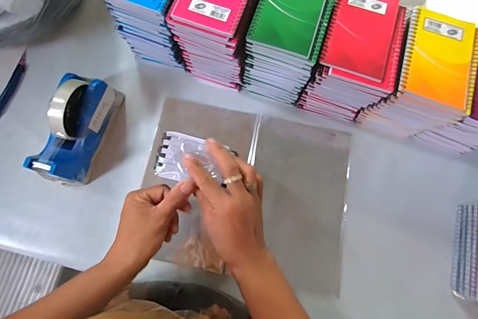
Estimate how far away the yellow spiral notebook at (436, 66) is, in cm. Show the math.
Edge pixels: (452, 17), (432, 100)
True size ≈ 11.1 cm
Size in pixels = √((452 − 432)² + (100 − 17)²) = 85 px
Focal length ≈ 290 px
Distance = focal length × true size ÷ size in pixels = 290 × 11.1 ÷ 85 = 37.9 cm
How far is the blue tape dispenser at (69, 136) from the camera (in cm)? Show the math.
Edge pixels: (97, 79), (52, 180)
True size ≈ 16.7 cm
Size in pixels = √((97 − 52)² + (180 − 79)²) = 111 px
Distance = focal length × true size ÷ size in pixels = 290 × 16.7 ÷ 111 = 43.6 cm
